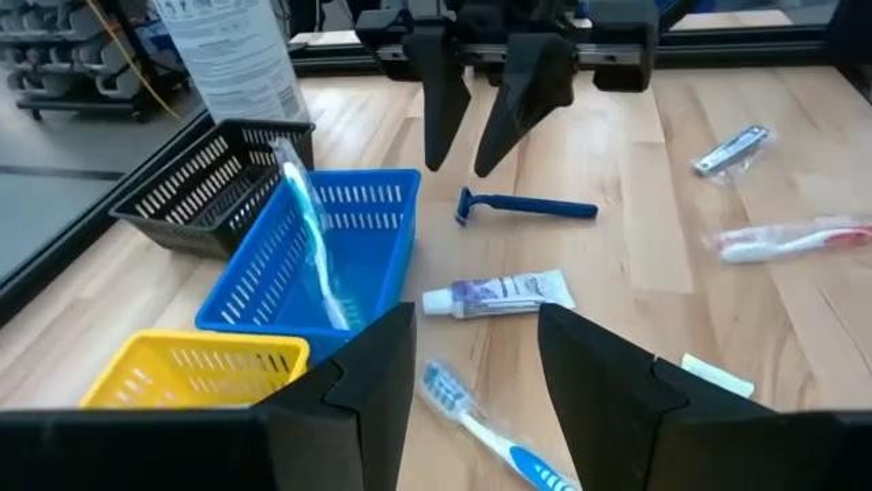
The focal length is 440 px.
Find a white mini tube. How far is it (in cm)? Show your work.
Pixel: (504, 295)
Opposite edges: (422, 303), (567, 288)
Span in pixels = √((567 − 422)² + (303 − 288)²) = 146 px
Actual span ≈ 10.1 cm
Distance from the camera = focal length × actual span / span in pixels = 440 × 10.1 / 146 = 30.4 cm
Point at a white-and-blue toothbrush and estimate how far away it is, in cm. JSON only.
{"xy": [450, 397], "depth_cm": 24.7}
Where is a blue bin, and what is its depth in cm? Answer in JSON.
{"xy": [262, 302], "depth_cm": 30.7}
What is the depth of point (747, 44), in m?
0.515
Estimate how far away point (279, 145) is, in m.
0.341
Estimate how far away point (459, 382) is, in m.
0.253
